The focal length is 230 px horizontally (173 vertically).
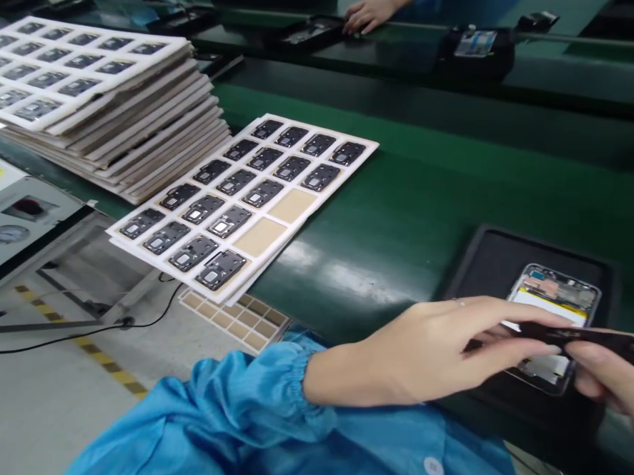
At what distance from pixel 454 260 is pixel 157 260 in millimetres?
417

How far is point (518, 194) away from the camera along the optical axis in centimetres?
36.1

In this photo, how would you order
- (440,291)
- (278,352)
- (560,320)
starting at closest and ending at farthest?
1. (560,320)
2. (278,352)
3. (440,291)

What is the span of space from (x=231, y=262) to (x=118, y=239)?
199 mm

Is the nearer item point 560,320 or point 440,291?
point 560,320

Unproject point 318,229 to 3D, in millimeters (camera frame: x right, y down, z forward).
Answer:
(1, -16, 346)

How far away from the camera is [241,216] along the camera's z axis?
353 mm

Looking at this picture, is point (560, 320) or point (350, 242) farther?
point (350, 242)

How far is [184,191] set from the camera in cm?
38.3

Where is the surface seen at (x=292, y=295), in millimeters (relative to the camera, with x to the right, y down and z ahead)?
(-33, 102, 311)

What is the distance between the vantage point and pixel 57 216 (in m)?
0.52

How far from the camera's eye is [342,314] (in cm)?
30.1

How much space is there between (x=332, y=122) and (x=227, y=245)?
0.41 m

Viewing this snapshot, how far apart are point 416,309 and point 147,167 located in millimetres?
456

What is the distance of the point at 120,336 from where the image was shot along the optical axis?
1.01 m

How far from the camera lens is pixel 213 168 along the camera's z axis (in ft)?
1.32

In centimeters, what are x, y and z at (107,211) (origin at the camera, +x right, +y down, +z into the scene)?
(-38.0, -6.2, 39.8)

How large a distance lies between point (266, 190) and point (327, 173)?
0.11 m

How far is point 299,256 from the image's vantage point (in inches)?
12.98

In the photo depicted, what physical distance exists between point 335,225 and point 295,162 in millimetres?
170

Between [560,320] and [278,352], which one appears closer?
[560,320]

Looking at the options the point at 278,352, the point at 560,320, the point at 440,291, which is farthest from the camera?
the point at 440,291

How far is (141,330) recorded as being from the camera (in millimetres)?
1004
